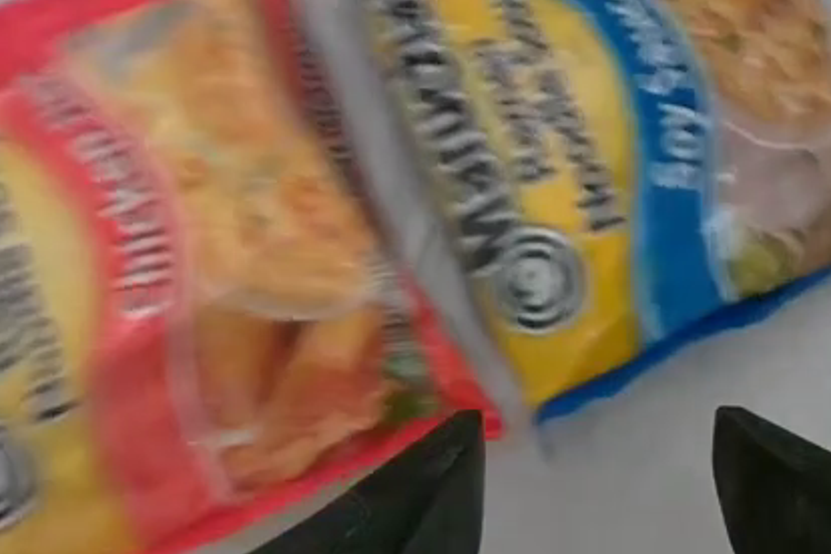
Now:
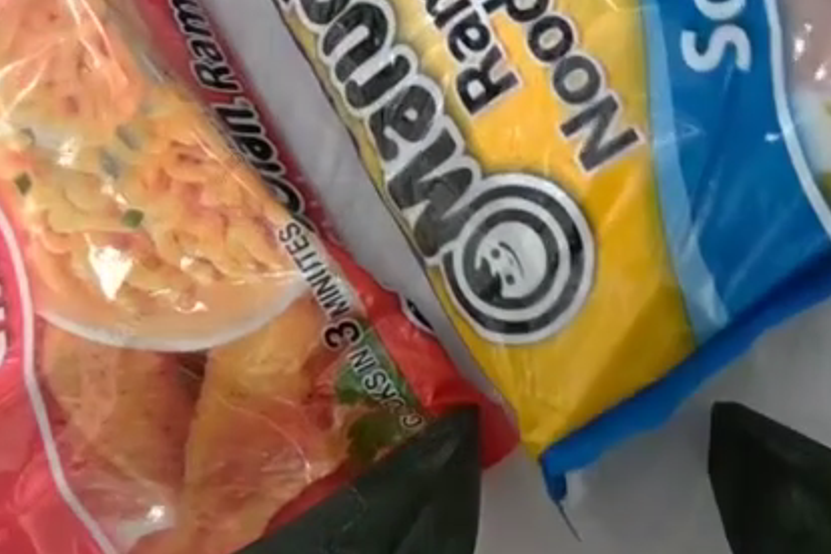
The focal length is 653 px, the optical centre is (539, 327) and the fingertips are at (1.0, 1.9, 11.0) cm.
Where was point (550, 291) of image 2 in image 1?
[556, 305]
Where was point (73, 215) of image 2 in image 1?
[226, 213]
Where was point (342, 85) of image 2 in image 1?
[430, 146]
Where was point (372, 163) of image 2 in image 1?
[443, 203]
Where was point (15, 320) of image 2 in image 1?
[174, 279]
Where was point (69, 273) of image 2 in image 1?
[217, 252]
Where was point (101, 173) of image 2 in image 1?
[247, 187]
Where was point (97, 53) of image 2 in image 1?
[251, 97]
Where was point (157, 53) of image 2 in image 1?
[288, 101]
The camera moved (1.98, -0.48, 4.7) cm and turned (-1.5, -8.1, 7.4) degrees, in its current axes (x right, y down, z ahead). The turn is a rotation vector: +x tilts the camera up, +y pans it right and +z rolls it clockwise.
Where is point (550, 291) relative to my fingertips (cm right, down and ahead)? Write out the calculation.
In image 1: (556, 305)
Lens distortion: small
With the camera's turn undone = (556, 305) rotated by (1.5, 8.1, -7.4) degrees = (645, 279)
Disparity in x = 645 − 550 = 95 px
Pixels from centre = 645 − 539 = 106 px
Depth = (focal length × move right − pixels from centre × move ahead) / disparity = (653 × 1.98 − 106 × 4.7) / 95 = (1292.94 − 498.2) / 95 = 794.74 / 95 = 8.4 cm
Right of the camera = (x − centre x) × depth / focal length = (550 − 539) × 8.4 / 653 = 0.1 cm
Down from the camera = (y − centre y) × depth / focal length = (291 − 327) × 8.4 / 653 = -0.5 cm
Offset = (right, down, depth) − fingertips = (0.1, -0.5, 8.4) − (1.0, 1.9, 11.0) = (-0.9, -2.4, -2.6) cm
Between the fingers? no
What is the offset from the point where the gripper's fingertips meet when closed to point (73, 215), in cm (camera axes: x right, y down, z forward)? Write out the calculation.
In image 1: (226, 213)
Lens distortion: small
With the camera's turn undone = (226, 213) rotated by (1.5, 8.1, -7.4) degrees = (320, 236)
Disparity in x = 320 − 73 = 247 px
Pixels from centre = 320 − 539 = -219 px
Depth = (focal length × move right − pixels from centre × move ahead) / disparity = (653 × 1.98 − (-219) × 4.7) / 247 = (1292.94 − (-1029.3)) / 247 = 2322.24 / 247 = 9.4 cm
Right of the camera = (x − centre x) × depth / focal length = (73 − 539) × 9.4 / 653 = -6.7 cm
Down from the camera = (y − centre y) × depth / focal length = (215 − 327) × 9.4 / 653 = -1.6 cm
Offset = (right, down, depth) − fingertips = (-6.7, -1.6, 9.4) − (1.0, 1.9, 11.0) = (-7.7, -3.5, -1.6) cm
Between the fingers? no
